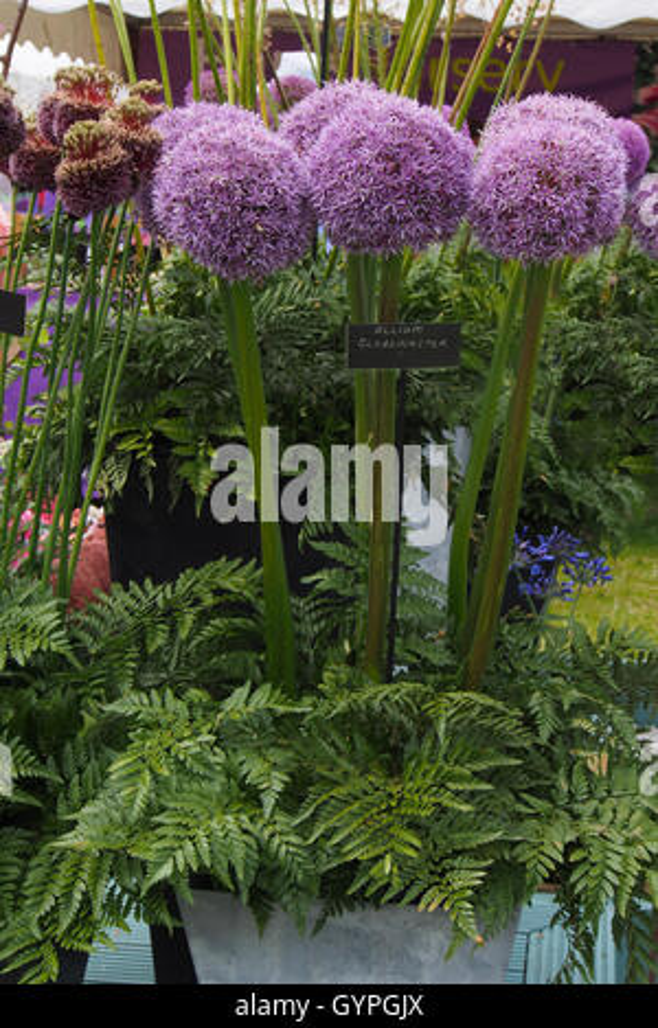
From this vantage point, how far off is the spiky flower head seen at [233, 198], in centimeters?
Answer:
168.1 centimeters
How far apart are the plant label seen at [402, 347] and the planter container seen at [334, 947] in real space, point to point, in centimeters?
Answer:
67.7 centimeters
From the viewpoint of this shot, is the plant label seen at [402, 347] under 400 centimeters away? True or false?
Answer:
true
